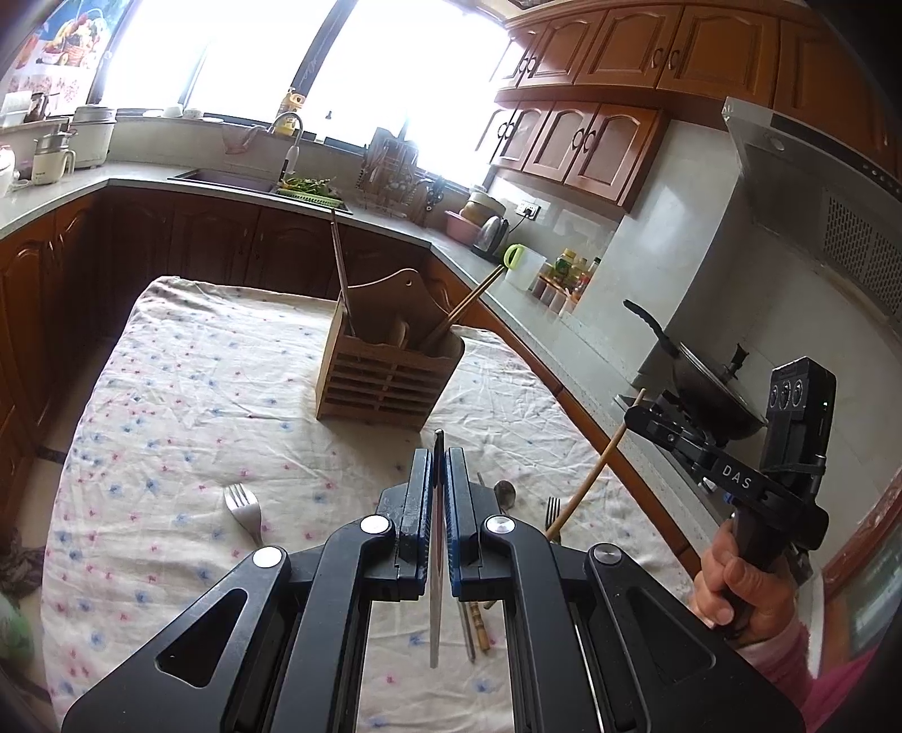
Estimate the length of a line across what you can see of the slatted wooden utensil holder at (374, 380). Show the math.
Real size ≈ 18.6 cm
Edge pixels: (384, 422), (400, 271)
Apparent size = √((400 - 384)² + (422 - 271)²) = 152 px
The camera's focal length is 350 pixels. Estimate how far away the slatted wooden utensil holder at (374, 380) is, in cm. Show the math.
Depth = focal length × real size / apparent size = 350 × 18.6 / 152 = 42.8 cm
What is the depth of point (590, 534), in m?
0.409
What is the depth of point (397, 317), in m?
0.412
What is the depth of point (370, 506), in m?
0.327
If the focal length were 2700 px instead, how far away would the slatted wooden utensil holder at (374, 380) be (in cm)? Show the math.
Depth = focal length × real size / apparent size = 2700 × 18.6 / 152 = 330.4 cm
